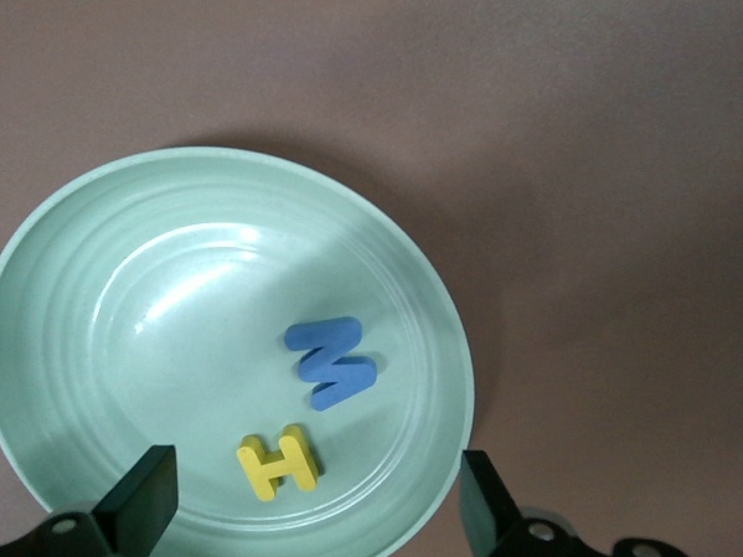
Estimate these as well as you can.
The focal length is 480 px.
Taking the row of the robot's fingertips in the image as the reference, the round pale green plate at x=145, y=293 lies above it.
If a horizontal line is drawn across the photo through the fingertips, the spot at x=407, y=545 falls below it.
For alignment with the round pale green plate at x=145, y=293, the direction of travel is left.
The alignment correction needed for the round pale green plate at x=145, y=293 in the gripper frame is 7.7 cm left and 5.8 cm up.
